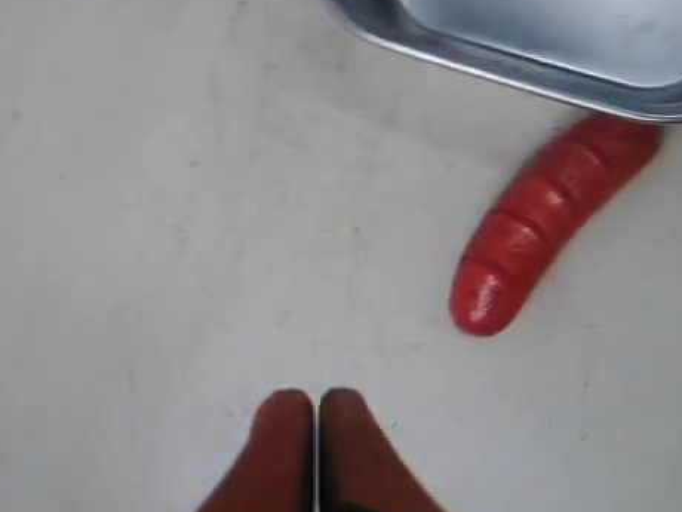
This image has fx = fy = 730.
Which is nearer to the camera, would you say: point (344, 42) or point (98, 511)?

point (344, 42)

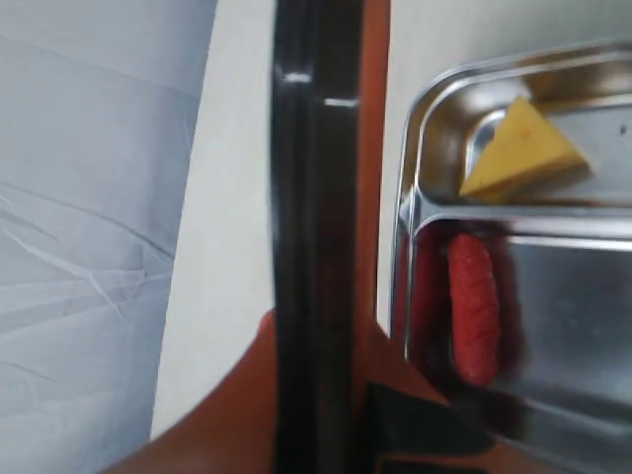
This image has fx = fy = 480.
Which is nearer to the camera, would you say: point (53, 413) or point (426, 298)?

point (426, 298)

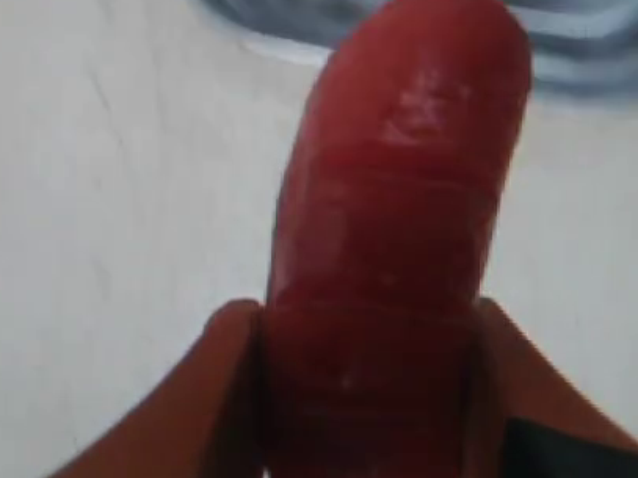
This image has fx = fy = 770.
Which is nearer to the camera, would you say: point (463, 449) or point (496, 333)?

point (463, 449)

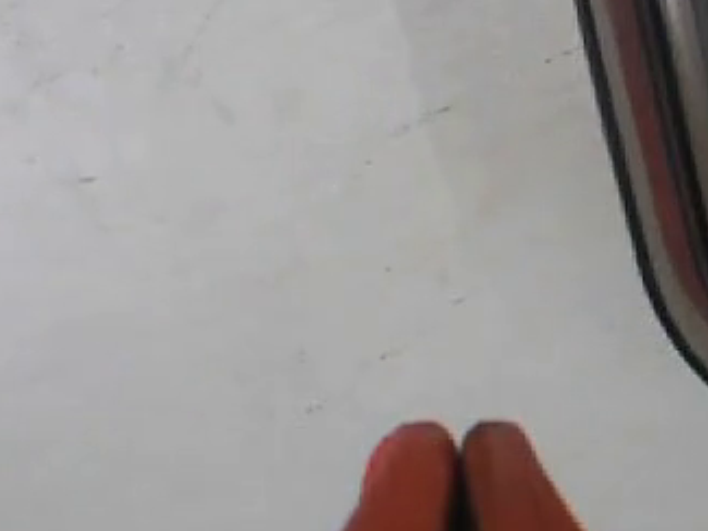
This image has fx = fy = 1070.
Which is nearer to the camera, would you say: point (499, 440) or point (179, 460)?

point (499, 440)

